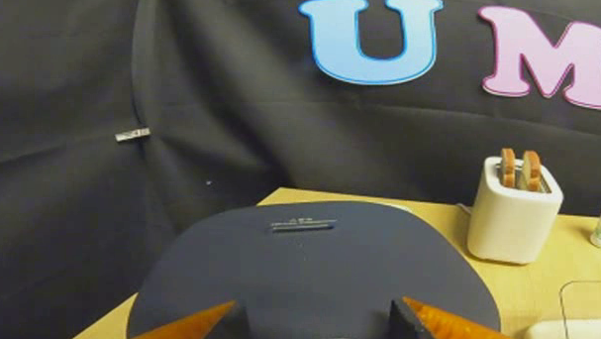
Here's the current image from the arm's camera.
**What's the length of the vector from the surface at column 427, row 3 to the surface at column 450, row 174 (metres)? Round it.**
0.47 m

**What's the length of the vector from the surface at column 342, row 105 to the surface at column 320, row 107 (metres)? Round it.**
0.05 m

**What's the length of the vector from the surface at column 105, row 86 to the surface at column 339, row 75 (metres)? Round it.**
0.66 m

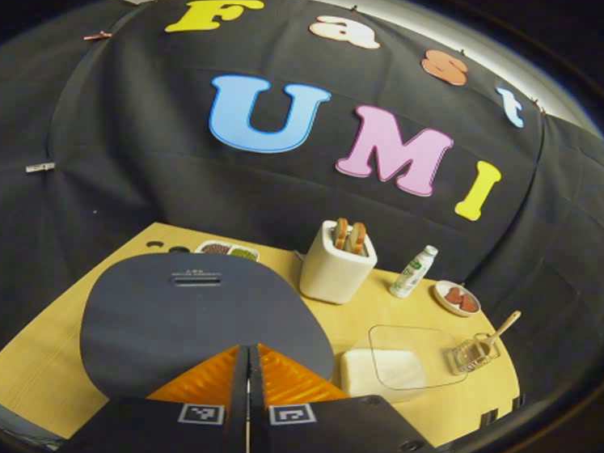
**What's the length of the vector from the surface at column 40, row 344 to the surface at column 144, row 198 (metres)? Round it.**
0.62 m

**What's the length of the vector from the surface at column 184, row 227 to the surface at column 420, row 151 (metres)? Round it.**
0.83 m

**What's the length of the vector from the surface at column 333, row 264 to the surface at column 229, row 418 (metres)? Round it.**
0.50 m

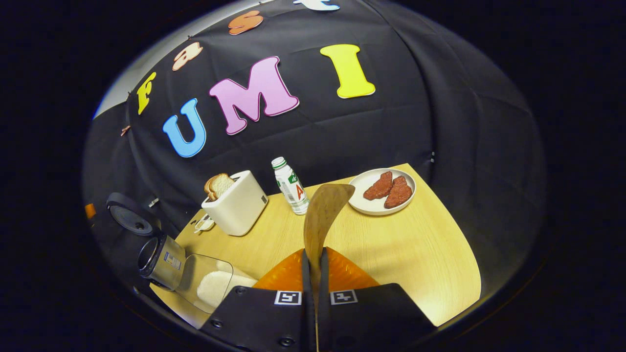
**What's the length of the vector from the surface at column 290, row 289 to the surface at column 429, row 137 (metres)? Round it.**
0.86 m

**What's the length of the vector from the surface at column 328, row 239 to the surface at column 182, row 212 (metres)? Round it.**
1.06 m

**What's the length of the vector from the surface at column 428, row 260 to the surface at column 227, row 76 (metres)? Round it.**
0.96 m

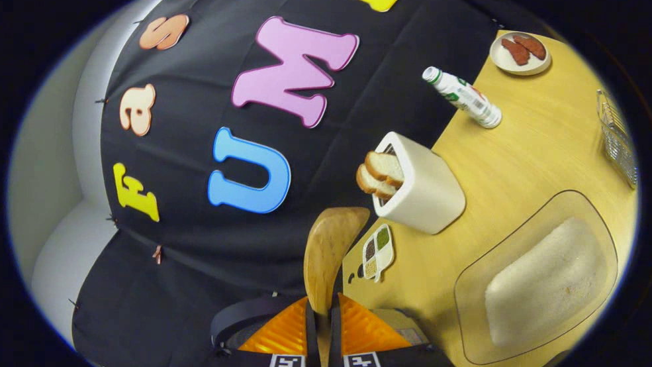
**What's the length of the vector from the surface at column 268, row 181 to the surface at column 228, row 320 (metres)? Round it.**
0.58 m

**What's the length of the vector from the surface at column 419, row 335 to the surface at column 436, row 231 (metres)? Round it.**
0.25 m

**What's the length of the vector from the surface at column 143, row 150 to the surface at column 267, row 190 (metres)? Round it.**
0.59 m

